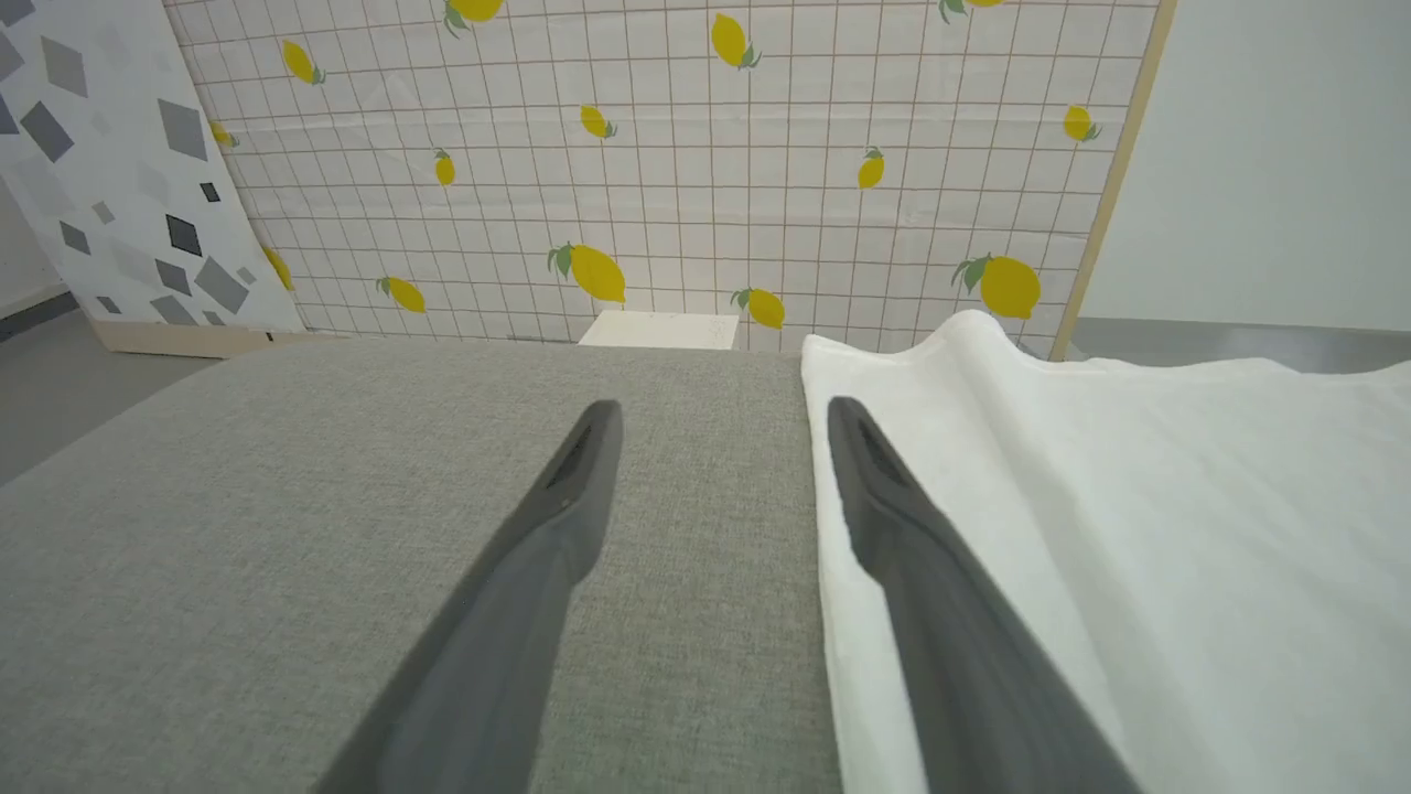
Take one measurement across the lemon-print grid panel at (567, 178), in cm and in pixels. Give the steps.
Real span ~ 127.4 cm
Edge pixels: (233, 178), (1118, 178)
Span in the image = 1118 - 233 = 885 px
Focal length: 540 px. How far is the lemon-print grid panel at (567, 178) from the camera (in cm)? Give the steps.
Distance from the camera = focal length * real span / span in the image = 540 * 127.4 / 885 = 77.7 cm
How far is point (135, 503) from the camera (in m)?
0.223
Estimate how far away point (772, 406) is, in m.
0.257
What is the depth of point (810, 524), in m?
0.191
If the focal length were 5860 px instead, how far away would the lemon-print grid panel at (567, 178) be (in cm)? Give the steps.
Distance from the camera = focal length * real span / span in the image = 5860 * 127.4 / 885 = 843.6 cm
